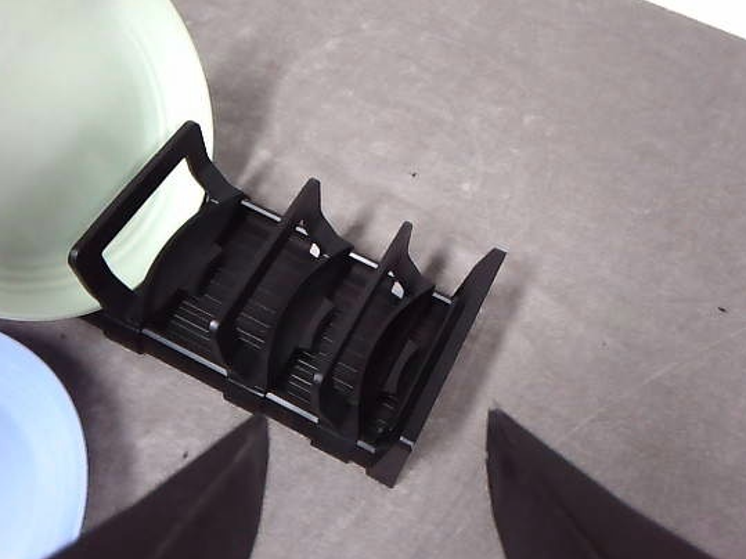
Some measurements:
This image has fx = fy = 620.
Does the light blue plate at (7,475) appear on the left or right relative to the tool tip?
left
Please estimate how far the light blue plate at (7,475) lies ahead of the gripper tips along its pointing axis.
around 5.9 in
